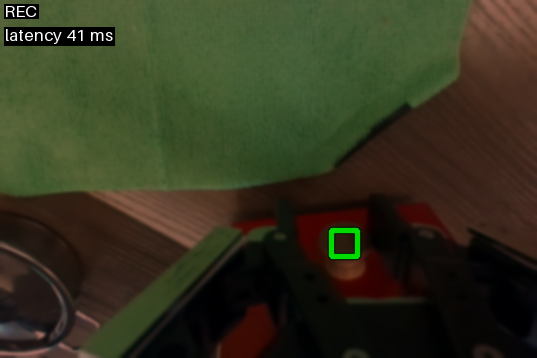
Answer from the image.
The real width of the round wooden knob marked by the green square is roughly 21 mm.
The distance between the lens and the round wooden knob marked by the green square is 168 mm.
